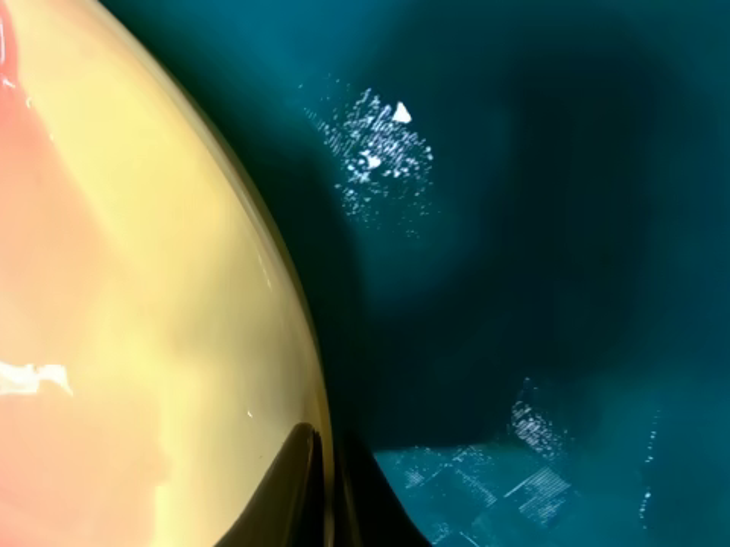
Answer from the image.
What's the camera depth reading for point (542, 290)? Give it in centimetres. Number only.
8.5
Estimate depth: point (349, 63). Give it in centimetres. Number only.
7.9
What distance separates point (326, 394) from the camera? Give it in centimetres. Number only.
9.9
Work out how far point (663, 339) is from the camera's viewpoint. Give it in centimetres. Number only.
8.4
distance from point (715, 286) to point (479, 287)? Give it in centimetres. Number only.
3.5
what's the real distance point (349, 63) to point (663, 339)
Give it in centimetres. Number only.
6.8
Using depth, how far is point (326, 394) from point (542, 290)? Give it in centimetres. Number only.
4.5
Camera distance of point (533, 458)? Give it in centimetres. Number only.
9.6
